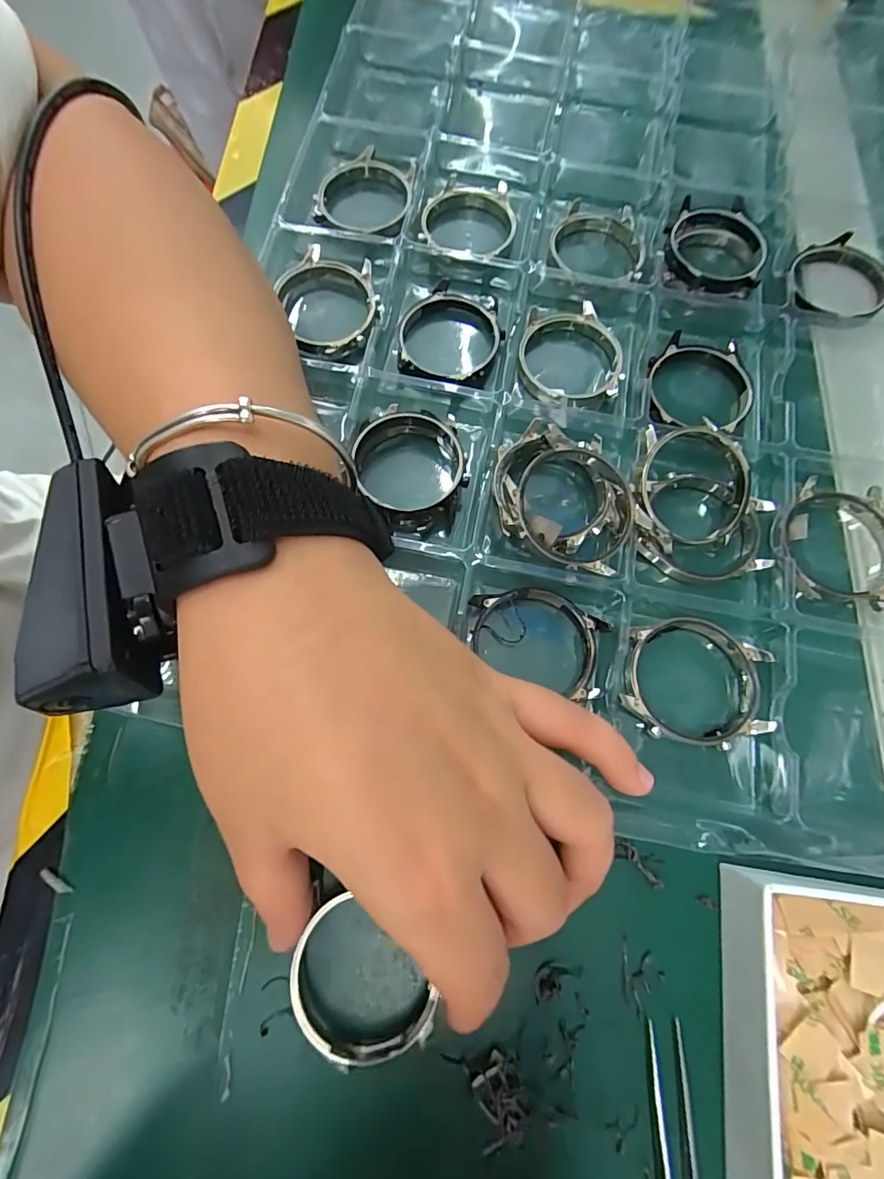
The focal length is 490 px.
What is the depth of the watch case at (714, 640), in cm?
18.1
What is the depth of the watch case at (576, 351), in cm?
22.1
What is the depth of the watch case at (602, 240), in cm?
23.6
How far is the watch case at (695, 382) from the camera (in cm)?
21.7
